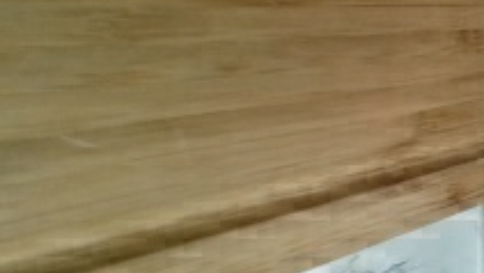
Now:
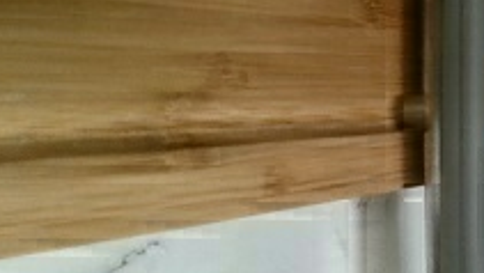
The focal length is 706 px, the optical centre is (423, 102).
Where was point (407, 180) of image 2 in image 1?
out of view
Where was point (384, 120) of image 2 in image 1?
out of view
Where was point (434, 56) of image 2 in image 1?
out of view
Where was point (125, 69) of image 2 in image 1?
[373, 133]
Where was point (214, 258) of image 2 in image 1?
[404, 247]
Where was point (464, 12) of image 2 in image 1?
out of view
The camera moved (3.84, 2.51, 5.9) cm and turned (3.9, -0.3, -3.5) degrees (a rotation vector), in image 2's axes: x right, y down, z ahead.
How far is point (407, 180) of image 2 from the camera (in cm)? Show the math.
Same point in image 1: out of view, so can't triangulate
Estimated depth ≈ 17.5 cm
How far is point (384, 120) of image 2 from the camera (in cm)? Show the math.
Same point in image 1: out of view, so can't triangulate
Estimated depth ≈ 17.0 cm
